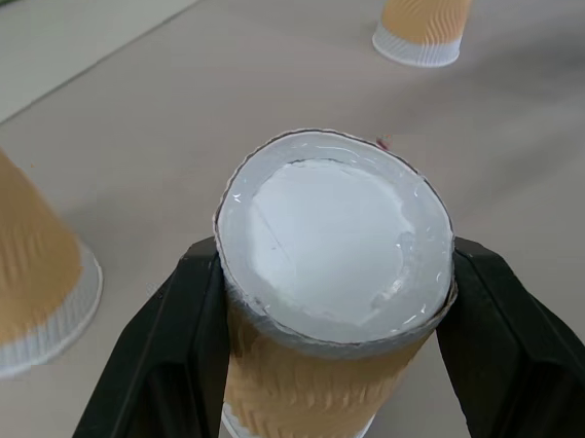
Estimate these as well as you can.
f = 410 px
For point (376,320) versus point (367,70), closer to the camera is point (376,320).
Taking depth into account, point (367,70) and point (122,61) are 7 inches apart.
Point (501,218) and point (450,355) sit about 6 inches from each other.
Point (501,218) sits 9 inches from the camera.
